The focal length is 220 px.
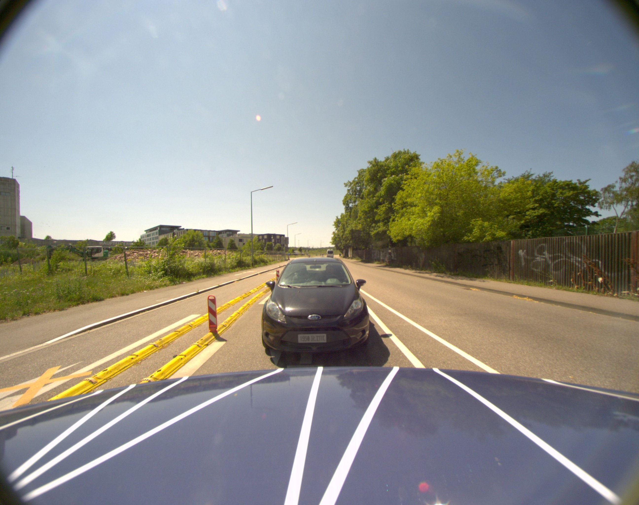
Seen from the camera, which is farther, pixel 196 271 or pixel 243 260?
pixel 243 260

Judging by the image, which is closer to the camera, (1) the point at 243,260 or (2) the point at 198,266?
(2) the point at 198,266

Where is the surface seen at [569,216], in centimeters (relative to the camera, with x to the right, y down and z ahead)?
(4712, -721, 4259)

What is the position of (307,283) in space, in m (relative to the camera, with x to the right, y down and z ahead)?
(-0.33, 0.68, 5.34)

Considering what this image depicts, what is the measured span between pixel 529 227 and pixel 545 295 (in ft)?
171

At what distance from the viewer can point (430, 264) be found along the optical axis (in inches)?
706

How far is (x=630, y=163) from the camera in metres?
45.0

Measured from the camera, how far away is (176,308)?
734 centimetres

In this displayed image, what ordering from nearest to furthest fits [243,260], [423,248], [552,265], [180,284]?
[552,265] → [180,284] → [423,248] → [243,260]

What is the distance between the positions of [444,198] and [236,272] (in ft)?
55.6

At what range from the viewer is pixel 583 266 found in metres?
7.80

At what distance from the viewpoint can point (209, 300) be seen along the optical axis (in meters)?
8.49

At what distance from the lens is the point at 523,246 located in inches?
408

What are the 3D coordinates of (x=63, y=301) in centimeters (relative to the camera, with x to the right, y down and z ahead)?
(-782, 143, 682)

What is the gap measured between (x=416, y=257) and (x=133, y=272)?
20649 mm

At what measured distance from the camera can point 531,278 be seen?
32.8ft

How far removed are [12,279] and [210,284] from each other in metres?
13.5

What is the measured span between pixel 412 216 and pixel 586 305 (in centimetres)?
1167

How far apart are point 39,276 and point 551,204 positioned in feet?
246

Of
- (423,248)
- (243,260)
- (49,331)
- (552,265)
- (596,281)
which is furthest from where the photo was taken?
(243,260)

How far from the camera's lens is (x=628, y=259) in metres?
7.04

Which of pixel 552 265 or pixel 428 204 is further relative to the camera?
pixel 428 204

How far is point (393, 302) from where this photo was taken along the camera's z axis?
24.7 ft
